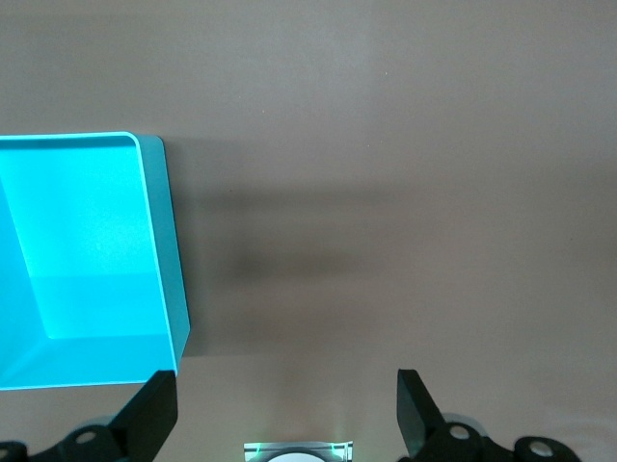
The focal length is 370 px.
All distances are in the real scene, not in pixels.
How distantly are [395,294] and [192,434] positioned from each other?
440 millimetres

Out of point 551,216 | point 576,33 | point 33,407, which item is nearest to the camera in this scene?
point 576,33

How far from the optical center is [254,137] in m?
0.500

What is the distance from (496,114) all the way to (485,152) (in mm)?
52

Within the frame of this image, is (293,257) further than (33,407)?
No

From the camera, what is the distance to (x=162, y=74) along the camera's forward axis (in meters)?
0.470

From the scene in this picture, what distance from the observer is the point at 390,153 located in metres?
0.514

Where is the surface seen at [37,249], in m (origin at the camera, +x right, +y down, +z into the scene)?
(-0.398, 0.021, 0.537)

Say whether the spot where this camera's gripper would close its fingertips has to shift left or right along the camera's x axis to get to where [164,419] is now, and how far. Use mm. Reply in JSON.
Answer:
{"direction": "left", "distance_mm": 44}

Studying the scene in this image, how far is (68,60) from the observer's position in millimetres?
461

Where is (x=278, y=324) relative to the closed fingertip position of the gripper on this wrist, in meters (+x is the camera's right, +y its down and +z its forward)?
(-0.043, 0.081, 0.430)

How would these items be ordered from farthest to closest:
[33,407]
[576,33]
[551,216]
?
[33,407]
[551,216]
[576,33]

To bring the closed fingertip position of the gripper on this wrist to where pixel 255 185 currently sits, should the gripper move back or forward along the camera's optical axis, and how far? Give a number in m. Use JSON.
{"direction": "forward", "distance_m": 0.356}

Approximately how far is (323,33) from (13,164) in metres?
0.445

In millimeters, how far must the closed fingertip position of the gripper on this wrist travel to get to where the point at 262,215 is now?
386

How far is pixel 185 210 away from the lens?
0.528 meters

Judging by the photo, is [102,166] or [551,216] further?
[551,216]

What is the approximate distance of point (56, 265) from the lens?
0.546 meters

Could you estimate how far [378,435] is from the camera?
0.678m

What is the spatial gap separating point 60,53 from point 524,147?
621 mm

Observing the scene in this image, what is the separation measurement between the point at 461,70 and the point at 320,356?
472 mm

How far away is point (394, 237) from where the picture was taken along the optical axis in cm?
55.4

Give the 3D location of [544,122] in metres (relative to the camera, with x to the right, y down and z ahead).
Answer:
(0.320, -0.155, 0.510)

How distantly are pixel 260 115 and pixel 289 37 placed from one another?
0.332 ft

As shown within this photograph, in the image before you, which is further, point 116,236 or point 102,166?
point 116,236

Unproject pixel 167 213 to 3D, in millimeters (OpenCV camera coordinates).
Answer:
(-194, -30, 501)

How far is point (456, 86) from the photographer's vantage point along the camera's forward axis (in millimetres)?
489
